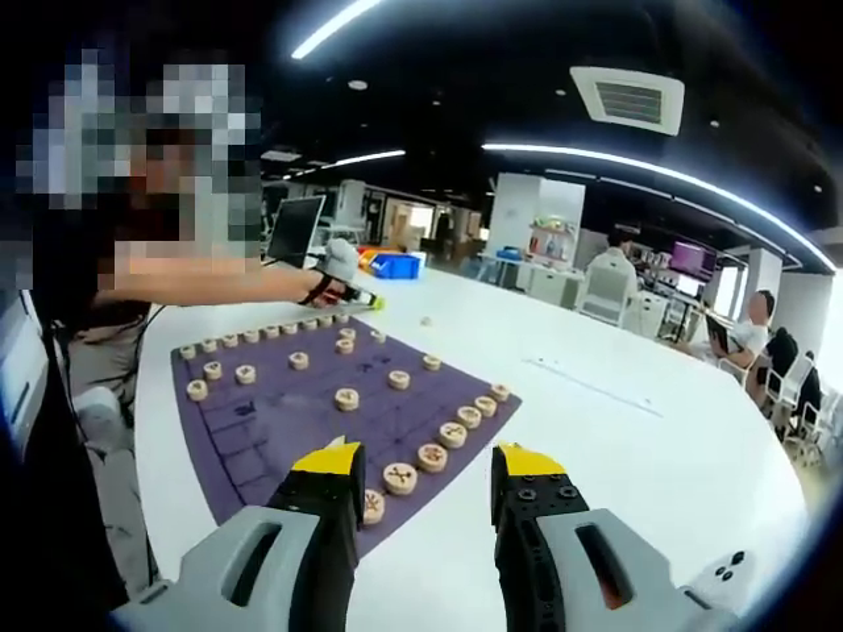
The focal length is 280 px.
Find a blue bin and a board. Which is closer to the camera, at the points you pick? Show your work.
Blue bin: pixel (387, 266), depth ≈ 97.3 cm
Board: pixel (246, 433), depth ≈ 21.2 cm
Depths: 21.2 < 97.3
Answer: board
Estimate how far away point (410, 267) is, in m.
1.02
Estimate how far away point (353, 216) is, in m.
5.10
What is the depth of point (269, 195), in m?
4.69
